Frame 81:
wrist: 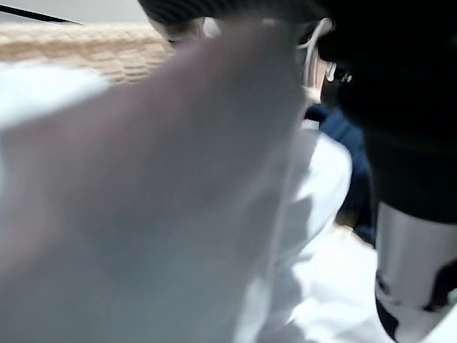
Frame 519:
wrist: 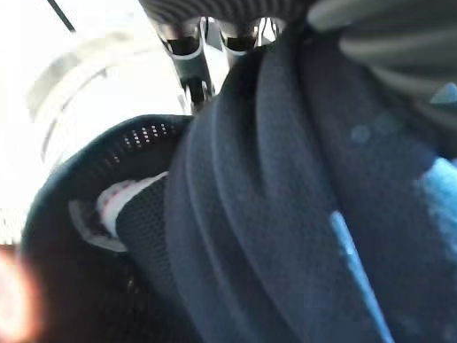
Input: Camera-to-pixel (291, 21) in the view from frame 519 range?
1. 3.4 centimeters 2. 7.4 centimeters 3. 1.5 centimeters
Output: 2. 7.4 centimeters
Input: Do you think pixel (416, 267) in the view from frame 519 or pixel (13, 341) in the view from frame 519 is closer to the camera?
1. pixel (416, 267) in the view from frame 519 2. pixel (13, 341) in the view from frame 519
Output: 1. pixel (416, 267) in the view from frame 519
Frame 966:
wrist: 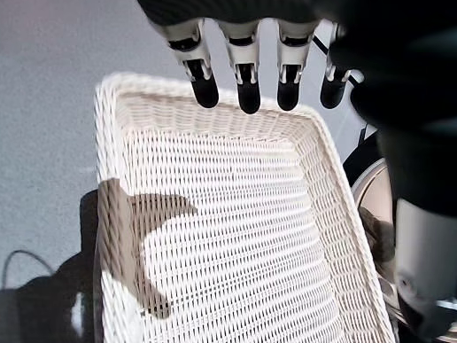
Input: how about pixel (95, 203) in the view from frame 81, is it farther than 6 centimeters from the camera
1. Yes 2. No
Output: 1. Yes
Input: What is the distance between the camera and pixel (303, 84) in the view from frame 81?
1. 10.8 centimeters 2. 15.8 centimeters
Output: 1. 10.8 centimeters
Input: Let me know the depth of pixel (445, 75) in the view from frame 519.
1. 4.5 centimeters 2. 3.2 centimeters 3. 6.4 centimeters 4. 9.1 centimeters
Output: 1. 4.5 centimeters
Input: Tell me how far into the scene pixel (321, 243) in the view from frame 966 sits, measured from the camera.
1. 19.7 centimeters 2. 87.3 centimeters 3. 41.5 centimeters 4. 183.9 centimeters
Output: 3. 41.5 centimeters
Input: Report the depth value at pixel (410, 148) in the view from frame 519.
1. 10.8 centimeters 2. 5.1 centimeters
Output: 2. 5.1 centimeters
